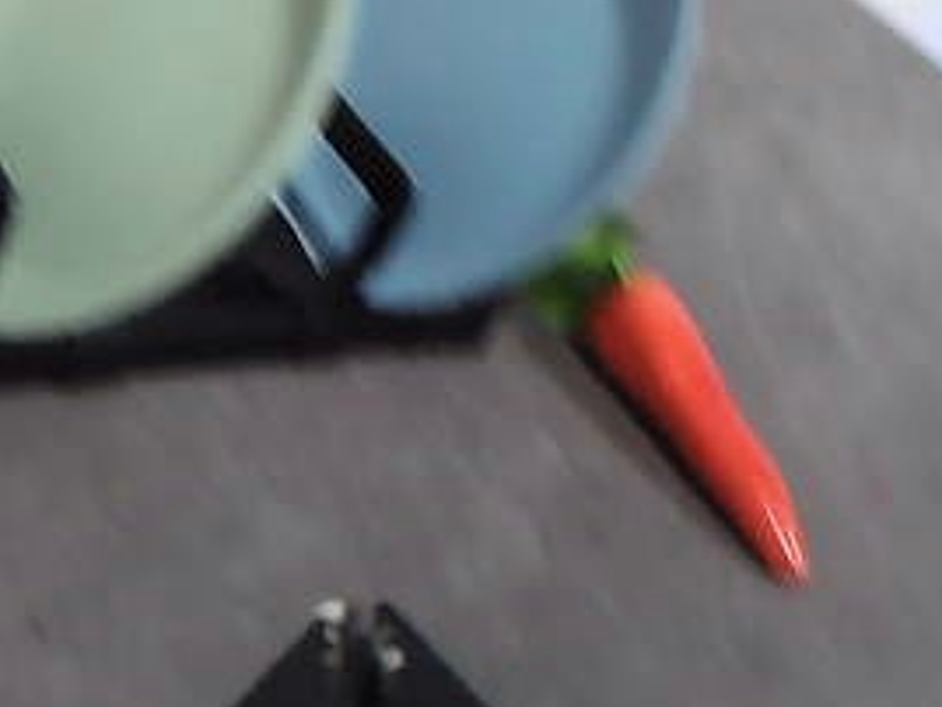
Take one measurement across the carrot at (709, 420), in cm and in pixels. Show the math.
True size ~ 13.1 cm
Opposite edges: (606, 288), (804, 542)
Size in the image = sqrt((804 - 606)**2 + (542 - 288)**2) = 322 px
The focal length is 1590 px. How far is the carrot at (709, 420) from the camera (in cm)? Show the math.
Depth = focal length * true size / size in the image = 1590 * 13.1 / 322 = 64.7 cm
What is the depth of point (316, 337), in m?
0.579
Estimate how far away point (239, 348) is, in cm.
56.7
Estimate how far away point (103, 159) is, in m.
0.525
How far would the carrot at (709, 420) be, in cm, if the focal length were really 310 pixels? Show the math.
Depth = focal length * true size / size in the image = 310 * 13.1 / 322 = 12.6 cm
